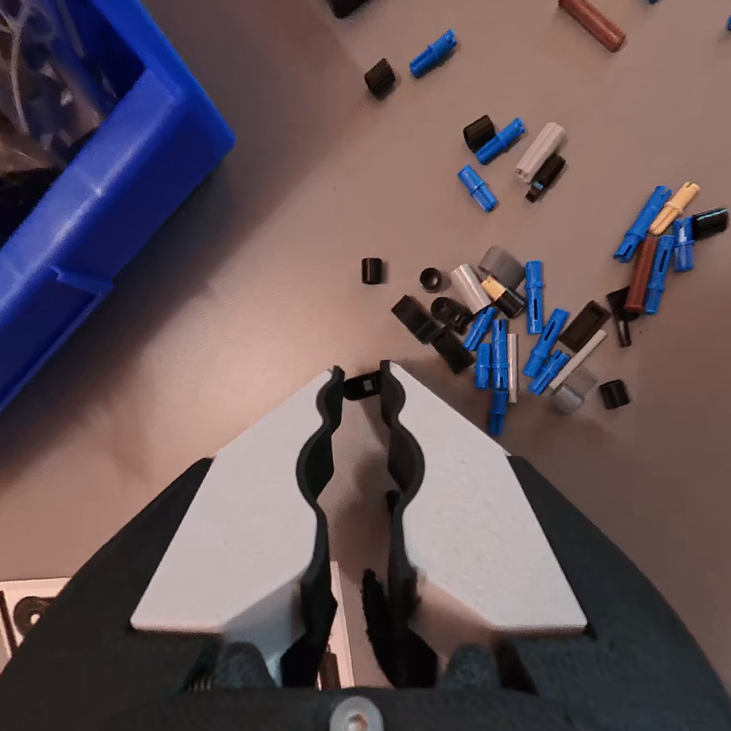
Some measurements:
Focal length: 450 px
Give me the depth of point [15, 105]. Report lengths in millimeters.
=> 120 mm
Give me the depth of point [432, 101]. Report lengths in millimeters.
=> 165 mm
Give me the depth of point [578, 70]. Report lengths in millimeters.
=> 158 mm
Give me the depth of point [61, 499]. Report lengths in millimeters.
=> 185 mm
Give me the depth of point [469, 713]. Report lengths in millimeters.
=> 46 mm
Give me the depth of point [107, 590]. Report lengths in millimeters.
=> 63 mm
